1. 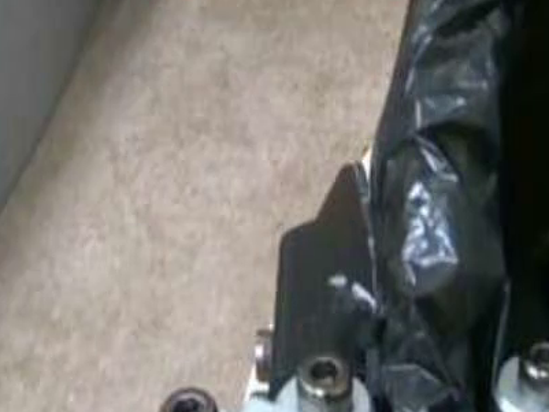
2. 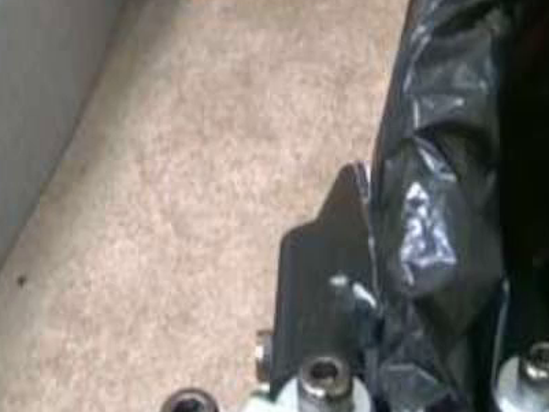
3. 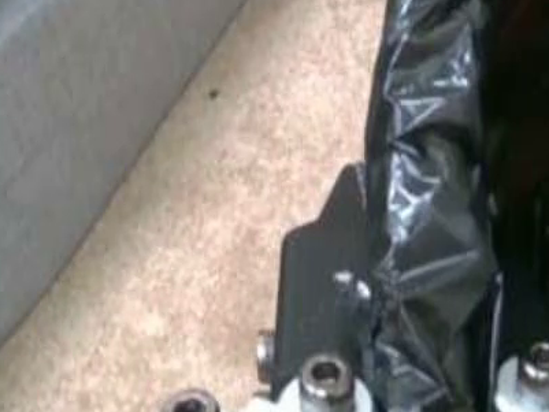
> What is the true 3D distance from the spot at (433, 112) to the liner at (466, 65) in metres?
approx. 0.010 m
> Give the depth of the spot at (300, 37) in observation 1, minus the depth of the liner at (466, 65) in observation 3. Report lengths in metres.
0.707 m
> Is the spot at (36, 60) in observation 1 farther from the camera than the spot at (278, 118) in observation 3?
yes
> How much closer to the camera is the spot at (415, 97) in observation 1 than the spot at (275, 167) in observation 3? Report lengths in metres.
0.489 m
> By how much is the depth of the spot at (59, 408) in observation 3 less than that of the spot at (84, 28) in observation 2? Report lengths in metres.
0.340 m
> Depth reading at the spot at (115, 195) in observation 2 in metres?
approx. 0.729 m
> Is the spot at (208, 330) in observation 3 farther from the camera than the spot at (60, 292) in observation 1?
no
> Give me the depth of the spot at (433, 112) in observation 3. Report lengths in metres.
approx. 0.115 m
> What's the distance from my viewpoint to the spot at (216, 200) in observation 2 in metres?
approx. 0.684 m
